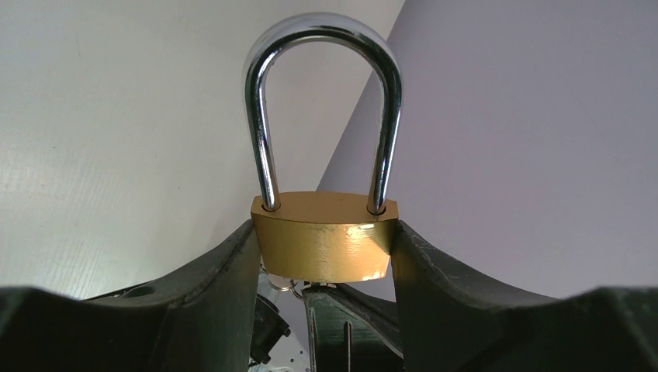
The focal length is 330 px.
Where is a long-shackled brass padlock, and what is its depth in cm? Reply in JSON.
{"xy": [325, 232], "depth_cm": 12.4}
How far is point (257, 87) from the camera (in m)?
0.098
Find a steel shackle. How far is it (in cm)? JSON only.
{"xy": [330, 27], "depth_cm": 8.9}
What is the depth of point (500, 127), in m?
0.652
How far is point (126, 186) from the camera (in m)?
0.338
